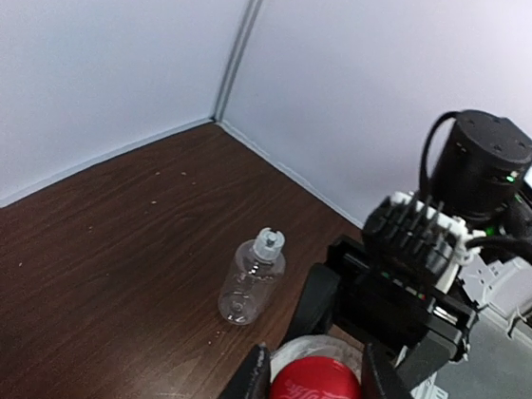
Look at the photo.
**If you set aside whichever of the wider unlabelled bottle at x=251, y=279 and the red cap at x=313, y=389 is farther from the camera, is the red cap at x=313, y=389 what remains?**
yes

**In the camera's view, shifting the gripper which way, right or left, would narrow the sideways gap to the wider unlabelled bottle at x=251, y=279?**
left

**In a depth map from this camera where larger values mean farther, would the wider unlabelled bottle at x=251, y=279 have a smaller value than the red cap at x=313, y=389?**
no

